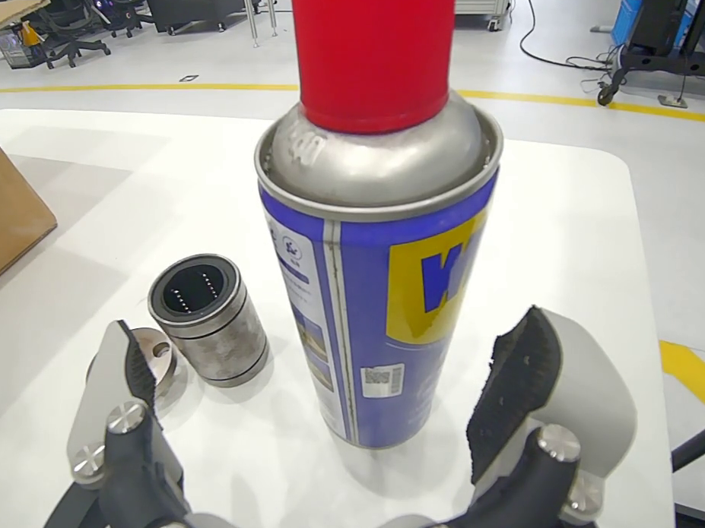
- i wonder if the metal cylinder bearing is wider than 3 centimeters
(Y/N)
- Y
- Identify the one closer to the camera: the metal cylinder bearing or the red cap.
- the red cap
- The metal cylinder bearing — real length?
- approx. 8.2 centimeters
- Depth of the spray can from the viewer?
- approx. 8.2 centimeters
